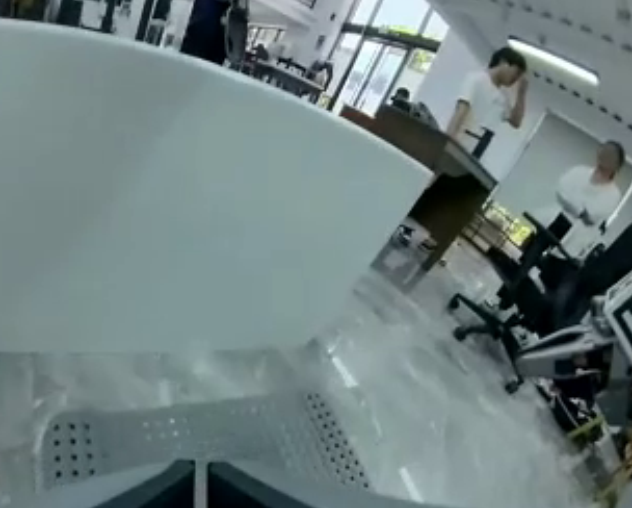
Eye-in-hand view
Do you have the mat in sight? yes
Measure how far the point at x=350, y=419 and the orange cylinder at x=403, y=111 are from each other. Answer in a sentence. I don't see any orange cylinder in this image.
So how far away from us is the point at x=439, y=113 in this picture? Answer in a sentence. The camera is 568.6 centimetres from the point at x=439, y=113.
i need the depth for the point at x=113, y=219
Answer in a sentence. That's 38.1 centimetres.
